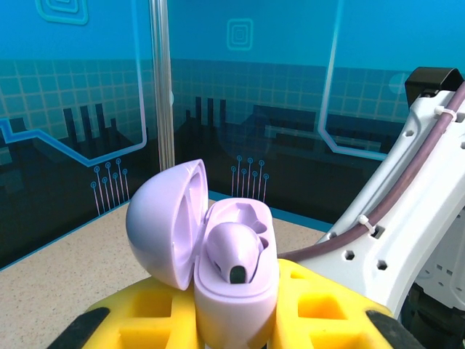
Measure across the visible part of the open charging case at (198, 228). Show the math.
Real size ≈ 4.3 cm
Edge pixels: (155, 176), (273, 318)
Apparent size = √((273 − 155)² + (318 − 176)²) = 185 px
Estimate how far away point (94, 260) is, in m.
0.614
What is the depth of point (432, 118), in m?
0.195
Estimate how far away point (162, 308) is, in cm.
6.8
